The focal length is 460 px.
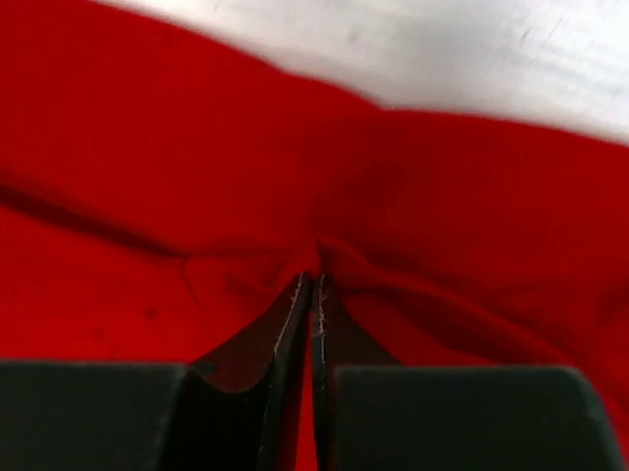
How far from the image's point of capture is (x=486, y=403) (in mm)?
31

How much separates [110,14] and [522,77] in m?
0.134

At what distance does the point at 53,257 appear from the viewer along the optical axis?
0.201 metres

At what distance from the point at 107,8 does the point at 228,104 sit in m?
0.051

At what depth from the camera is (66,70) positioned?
0.168m

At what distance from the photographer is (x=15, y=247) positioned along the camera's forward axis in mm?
204

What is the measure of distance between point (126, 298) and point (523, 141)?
16.7 centimetres

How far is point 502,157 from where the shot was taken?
0.138m

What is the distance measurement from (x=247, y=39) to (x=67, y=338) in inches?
6.34

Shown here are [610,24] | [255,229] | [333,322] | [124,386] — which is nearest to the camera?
[124,386]

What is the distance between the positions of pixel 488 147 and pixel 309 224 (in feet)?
0.212

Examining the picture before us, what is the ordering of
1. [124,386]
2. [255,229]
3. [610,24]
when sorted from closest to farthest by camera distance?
1. [124,386]
2. [610,24]
3. [255,229]

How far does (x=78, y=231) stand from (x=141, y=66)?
2.98 inches

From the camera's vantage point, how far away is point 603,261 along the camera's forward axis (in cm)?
13.7

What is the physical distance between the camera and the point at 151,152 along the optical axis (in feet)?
0.559

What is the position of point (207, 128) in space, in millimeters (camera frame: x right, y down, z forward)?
(-37, -37, 161)

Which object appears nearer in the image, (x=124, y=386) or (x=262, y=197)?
(x=124, y=386)

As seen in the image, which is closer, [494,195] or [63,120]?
[494,195]

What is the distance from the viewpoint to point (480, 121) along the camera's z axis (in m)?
0.137

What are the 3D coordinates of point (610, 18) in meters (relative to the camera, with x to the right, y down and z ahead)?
(0.080, -0.059, 0.119)

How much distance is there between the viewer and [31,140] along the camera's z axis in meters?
0.181

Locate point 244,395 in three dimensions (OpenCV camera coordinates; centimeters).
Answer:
(-0.6, 1.4, 4.2)

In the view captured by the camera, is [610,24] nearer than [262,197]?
Yes
